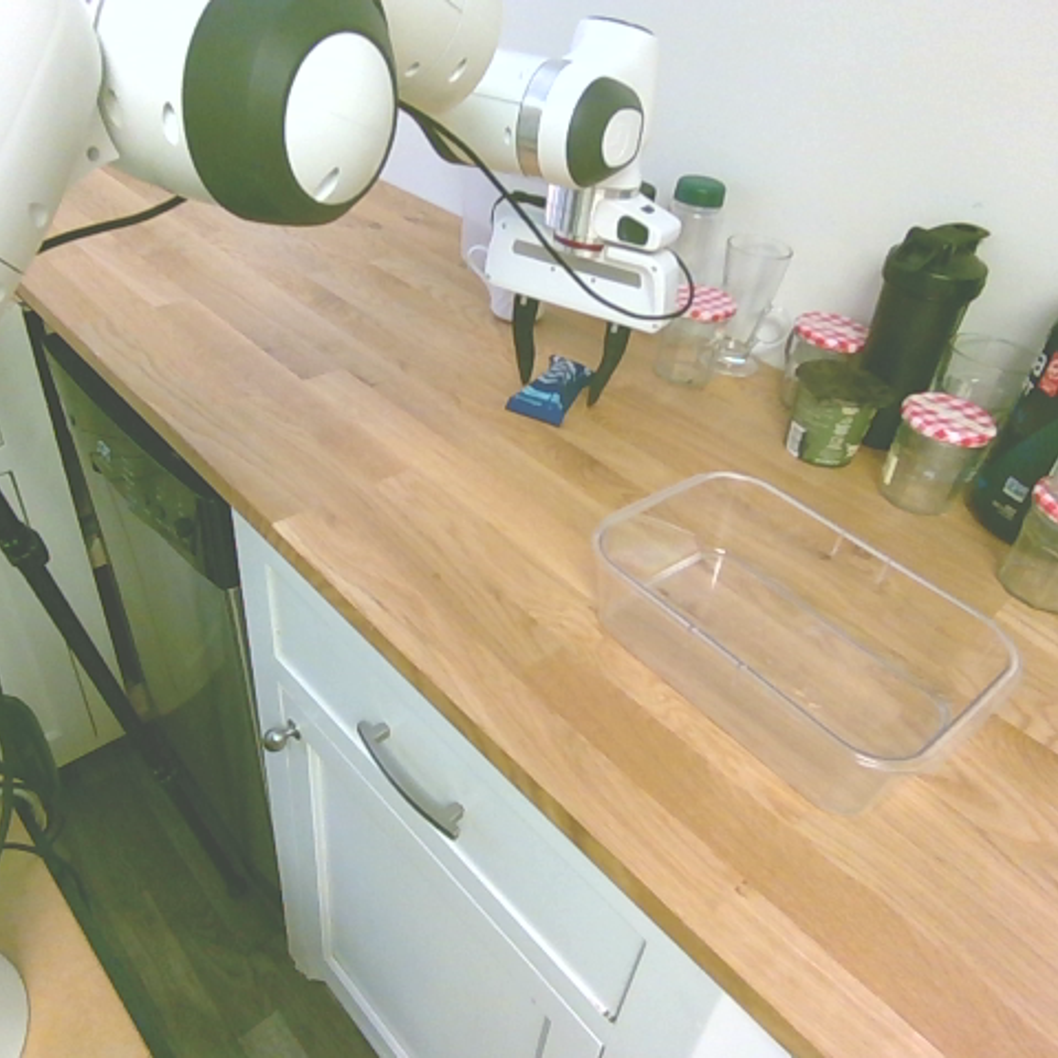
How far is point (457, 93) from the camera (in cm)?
51.8
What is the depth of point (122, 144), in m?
0.37
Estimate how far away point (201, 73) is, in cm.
32.6
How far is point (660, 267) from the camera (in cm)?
79.3
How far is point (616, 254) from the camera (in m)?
0.81
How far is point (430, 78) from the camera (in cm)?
48.9
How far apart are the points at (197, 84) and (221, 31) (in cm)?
2.1
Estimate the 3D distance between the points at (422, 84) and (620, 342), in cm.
40.6
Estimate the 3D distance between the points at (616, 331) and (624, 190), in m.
0.13
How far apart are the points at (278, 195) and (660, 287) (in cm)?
51.1
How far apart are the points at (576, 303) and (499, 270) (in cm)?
9.2
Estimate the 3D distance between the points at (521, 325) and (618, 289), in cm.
12.2
